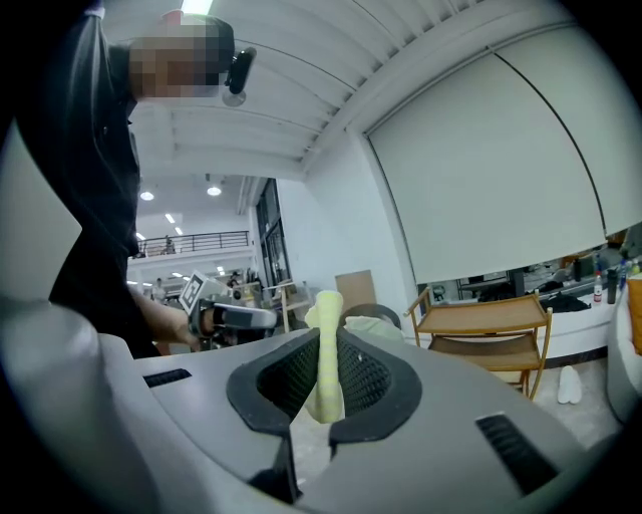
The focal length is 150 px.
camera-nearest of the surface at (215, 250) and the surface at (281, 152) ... the surface at (281, 152)
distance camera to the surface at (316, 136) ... 5.9 feet
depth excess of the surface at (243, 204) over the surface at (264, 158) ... 13.6 feet
